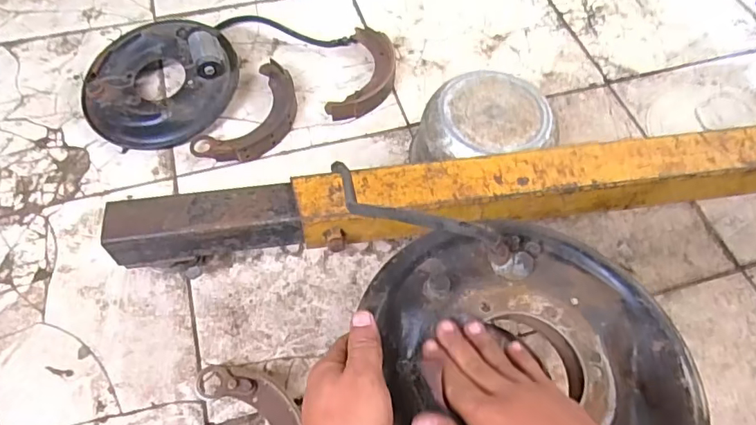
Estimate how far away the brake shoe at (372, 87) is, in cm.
96.3
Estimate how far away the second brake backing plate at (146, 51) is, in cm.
92.2
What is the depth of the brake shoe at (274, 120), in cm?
91.1
